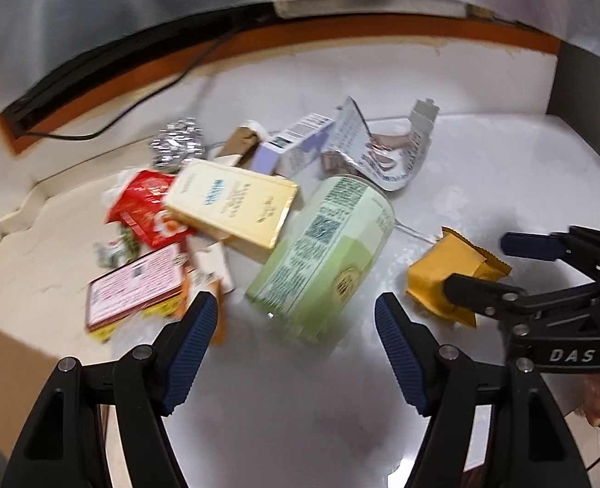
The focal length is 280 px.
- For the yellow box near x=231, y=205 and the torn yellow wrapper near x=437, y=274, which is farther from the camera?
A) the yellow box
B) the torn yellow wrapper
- A
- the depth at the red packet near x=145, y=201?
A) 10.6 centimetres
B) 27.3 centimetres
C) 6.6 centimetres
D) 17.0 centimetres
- B
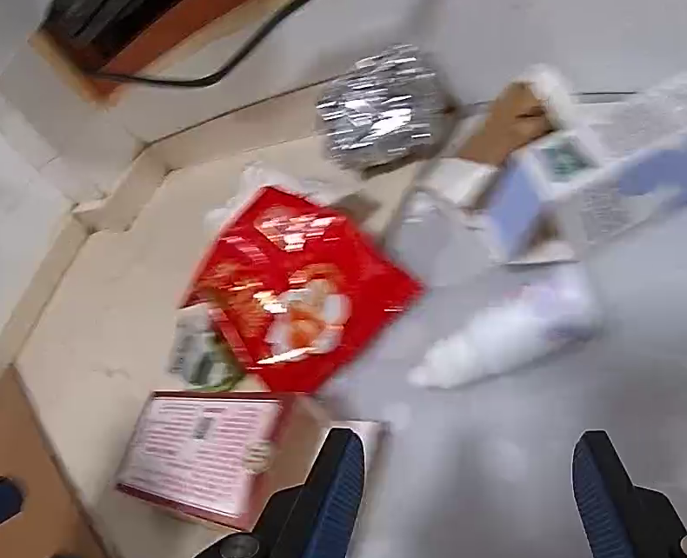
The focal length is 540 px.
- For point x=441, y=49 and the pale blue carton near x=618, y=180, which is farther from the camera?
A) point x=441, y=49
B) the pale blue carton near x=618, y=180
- A
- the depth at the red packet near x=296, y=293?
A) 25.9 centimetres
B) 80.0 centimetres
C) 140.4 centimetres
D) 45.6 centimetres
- A
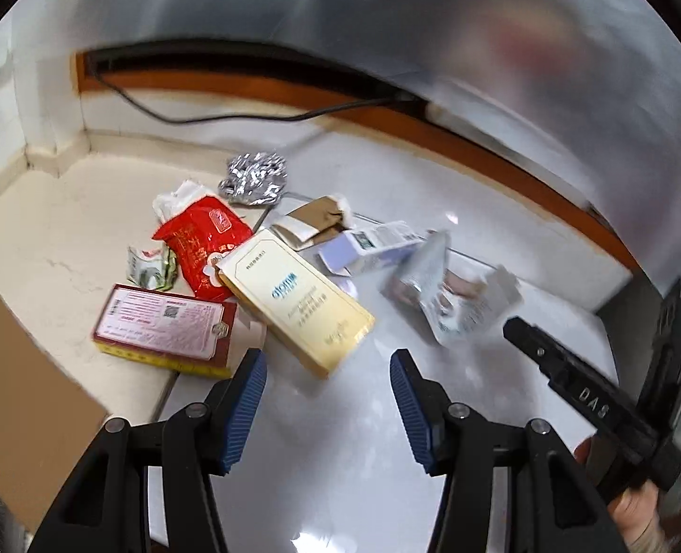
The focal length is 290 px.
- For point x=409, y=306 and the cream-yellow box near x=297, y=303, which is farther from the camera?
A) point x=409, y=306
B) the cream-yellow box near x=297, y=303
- A
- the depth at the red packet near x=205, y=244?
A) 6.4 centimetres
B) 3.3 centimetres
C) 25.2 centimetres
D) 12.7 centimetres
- C
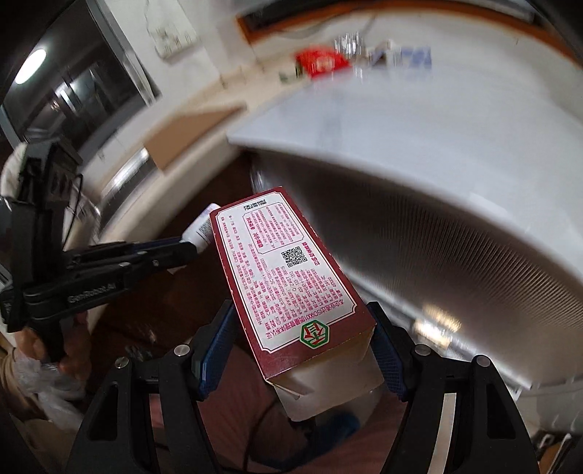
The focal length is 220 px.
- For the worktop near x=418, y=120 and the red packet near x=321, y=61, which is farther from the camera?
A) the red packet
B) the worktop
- A
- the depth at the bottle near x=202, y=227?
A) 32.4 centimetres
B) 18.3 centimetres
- B
